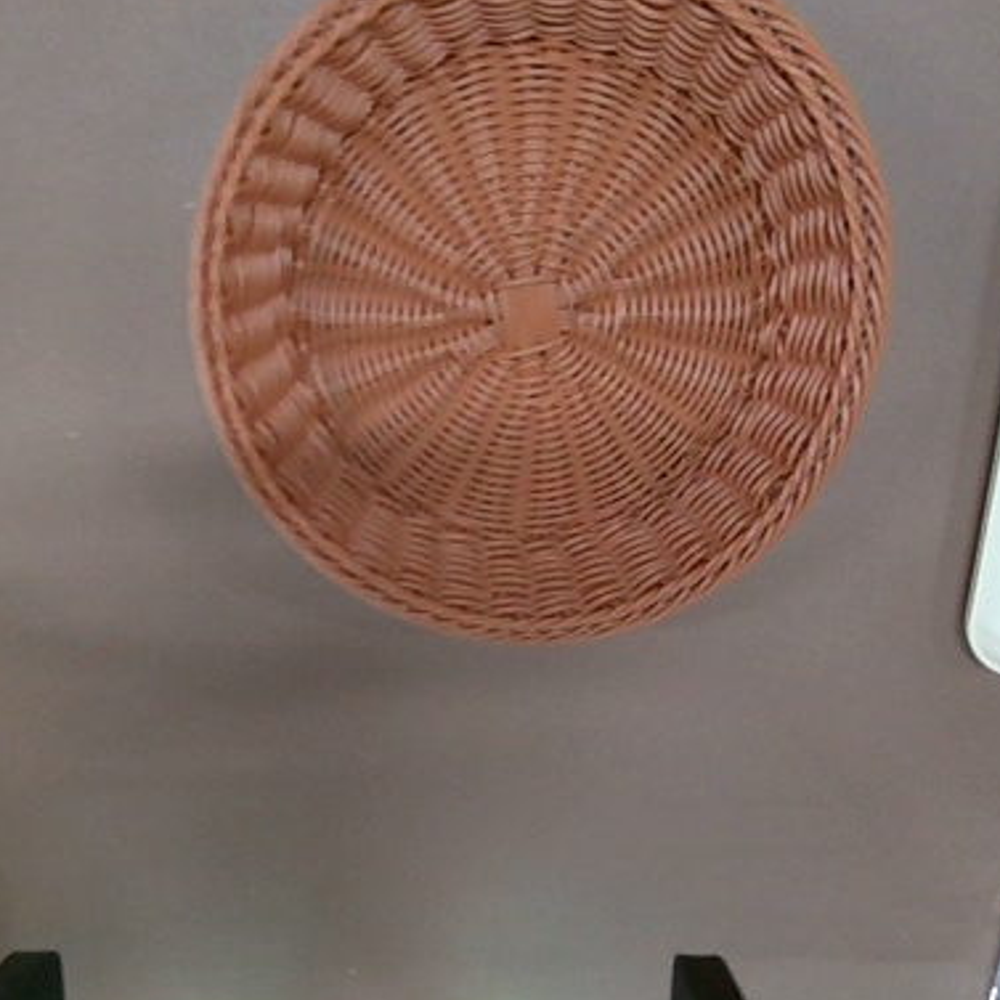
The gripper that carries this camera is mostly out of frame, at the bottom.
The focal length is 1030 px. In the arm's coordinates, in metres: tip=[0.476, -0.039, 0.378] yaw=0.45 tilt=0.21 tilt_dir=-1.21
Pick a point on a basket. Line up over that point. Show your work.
Basket: pixel (537, 311)
Going straight down, the gripper lands at: (436, 475)
Gap right in the picture ≈ 0.048 m
Gap up in the picture ≈ 0.076 m
Picture right, in the arm's axes = (cos(yaw), sin(yaw)) = (cos(0.45), sin(0.45)) = (0.900, 0.435)
Picture up, in the arm's axes = (-sin(yaw), cos(yaw)) = (-0.435, 0.900)
Move = gap right * picture right + gap up * picture up = 0.048 * (0.900, 0.435) + 0.076 * (-0.435, 0.900) = (0.010, 0.089) m
Target = tip + move = (0.476, -0.039) + (0.010, 0.089) = (0.486, 0.050) m
Distance to move = sqrt(0.010^2 + 0.089^2) = 0.090 m
Lined up before moving (within 0.02 m)? 0.090 >= 0.02, so no
